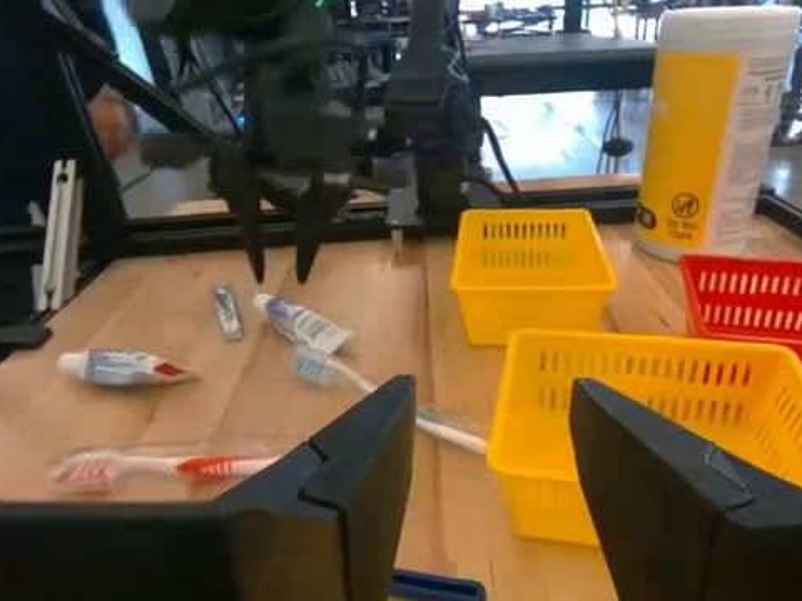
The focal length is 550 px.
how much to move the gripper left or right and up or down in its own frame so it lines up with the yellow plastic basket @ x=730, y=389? Shift 13.9 centimetres right and 9.0 centimetres down.
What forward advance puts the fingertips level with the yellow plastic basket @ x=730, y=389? About 16.1 centimetres.
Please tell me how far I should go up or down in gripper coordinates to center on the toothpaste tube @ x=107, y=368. Shift 11.6 centimetres down.
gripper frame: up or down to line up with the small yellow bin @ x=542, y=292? Go down.
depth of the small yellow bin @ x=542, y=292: Depth: 37.0 centimetres.
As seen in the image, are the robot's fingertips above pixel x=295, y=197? No.
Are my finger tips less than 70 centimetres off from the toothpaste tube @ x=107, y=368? yes
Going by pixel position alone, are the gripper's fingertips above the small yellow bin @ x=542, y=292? No.
